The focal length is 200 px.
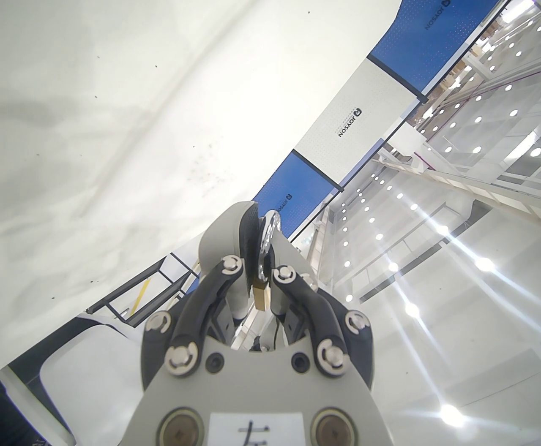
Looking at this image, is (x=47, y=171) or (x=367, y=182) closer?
(x=47, y=171)

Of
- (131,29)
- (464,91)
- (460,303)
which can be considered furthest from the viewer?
(464,91)

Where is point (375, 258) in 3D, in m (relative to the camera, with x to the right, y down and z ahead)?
(5.111, 1.571, 9.025)

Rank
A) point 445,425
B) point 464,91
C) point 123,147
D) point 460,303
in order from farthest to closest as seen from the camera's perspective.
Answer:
point 464,91 → point 460,303 → point 445,425 → point 123,147

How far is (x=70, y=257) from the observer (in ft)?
0.52

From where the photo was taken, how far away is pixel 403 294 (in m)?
7.68

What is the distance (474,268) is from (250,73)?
9.53 m

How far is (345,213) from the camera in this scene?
11590mm

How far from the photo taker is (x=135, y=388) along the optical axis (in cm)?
38.4

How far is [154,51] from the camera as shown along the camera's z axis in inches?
3.77

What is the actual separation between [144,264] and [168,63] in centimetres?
29.7

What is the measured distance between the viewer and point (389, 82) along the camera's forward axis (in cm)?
227.6

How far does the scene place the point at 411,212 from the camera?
29.190ft

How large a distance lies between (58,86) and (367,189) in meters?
12.76

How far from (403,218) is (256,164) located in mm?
10719

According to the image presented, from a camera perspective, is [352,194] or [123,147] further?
[352,194]

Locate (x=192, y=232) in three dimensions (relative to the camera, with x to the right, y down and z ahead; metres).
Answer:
(-0.142, 0.019, 0.409)

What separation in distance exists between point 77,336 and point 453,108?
13.12 meters

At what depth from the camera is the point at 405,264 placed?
8.09 m

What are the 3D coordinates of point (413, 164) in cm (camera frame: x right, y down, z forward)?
(676.4, -266.7, 880.5)

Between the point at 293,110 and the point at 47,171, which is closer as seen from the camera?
the point at 47,171

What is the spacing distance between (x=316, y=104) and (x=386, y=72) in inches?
107.67

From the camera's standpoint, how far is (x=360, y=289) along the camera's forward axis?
8873mm
